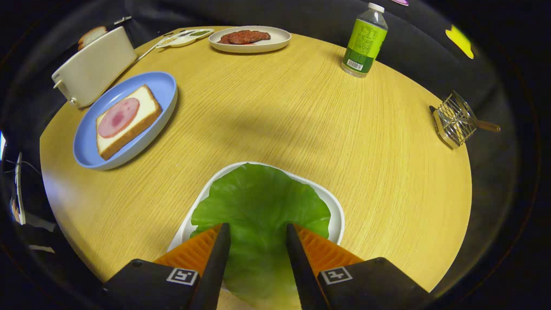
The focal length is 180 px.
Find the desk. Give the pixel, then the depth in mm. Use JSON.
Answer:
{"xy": [288, 121], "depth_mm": 237}

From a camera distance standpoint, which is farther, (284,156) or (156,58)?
(156,58)

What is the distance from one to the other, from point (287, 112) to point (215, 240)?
8.03 inches

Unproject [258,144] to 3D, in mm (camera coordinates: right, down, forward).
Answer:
(-21, -15, 215)

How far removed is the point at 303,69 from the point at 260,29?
0.837 feet

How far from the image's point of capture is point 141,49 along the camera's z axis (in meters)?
0.39

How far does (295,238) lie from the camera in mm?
119

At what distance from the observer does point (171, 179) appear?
0.598 ft

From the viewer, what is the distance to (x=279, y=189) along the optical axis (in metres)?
0.16

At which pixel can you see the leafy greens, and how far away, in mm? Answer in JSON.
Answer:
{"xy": [261, 212], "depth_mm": 151}

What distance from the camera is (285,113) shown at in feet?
0.80

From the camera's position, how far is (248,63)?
0.31 m

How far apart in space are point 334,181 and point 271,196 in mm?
81

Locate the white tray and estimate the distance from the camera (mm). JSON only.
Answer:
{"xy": [336, 212], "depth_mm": 171}

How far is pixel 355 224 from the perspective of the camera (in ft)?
0.56

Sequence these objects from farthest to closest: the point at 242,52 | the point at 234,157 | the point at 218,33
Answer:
1. the point at 218,33
2. the point at 242,52
3. the point at 234,157

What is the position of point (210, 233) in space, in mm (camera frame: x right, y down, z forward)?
(-51, 72, 123)

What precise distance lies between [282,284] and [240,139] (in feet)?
0.62

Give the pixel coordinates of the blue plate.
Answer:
(88,153)

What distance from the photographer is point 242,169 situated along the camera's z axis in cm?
17.0

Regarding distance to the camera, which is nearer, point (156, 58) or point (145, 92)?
point (145, 92)
